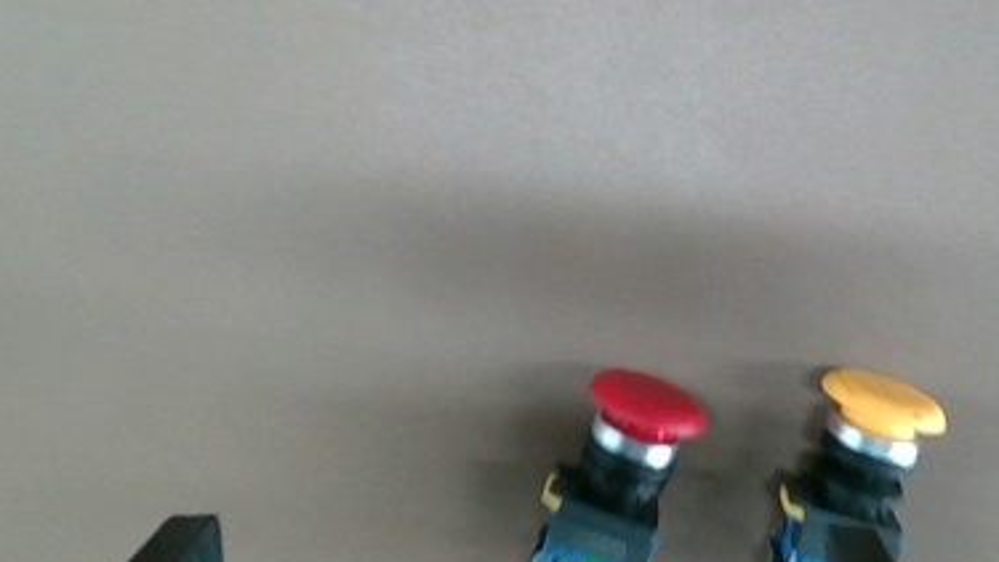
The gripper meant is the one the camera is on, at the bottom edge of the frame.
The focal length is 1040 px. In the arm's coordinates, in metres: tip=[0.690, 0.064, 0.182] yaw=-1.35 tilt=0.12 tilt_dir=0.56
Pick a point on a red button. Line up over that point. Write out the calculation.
Red button: pixel (638, 403)
Spot straight below the gripper: (586, 353)
Offset right in the image ≈ 0.017 m
Offset up in the image ≈ -0.011 m
Image right, in the arm's axes = (cos(yaw), sin(yaw)) = (cos(-1.35), sin(-1.35)) = (0.219, -0.976)
Image up, in the arm's axes = (-sin(yaw), cos(yaw)) = (0.976, 0.219)
Move = offset right × image right + offset up × image up = 0.017 × (0.219, -0.976) + (-0.011) × (0.976, 0.219) = (-0.007, -0.019) m
Goal = tip + move = (0.690, 0.064) + (-0.007, -0.019) = (0.683, 0.045) m
Distance to move = √((-0.007)² + (-0.019)²) = 0.02025 m
Already lined up (within 0.02 m)? 0.02025 ≥ 0.02, so no
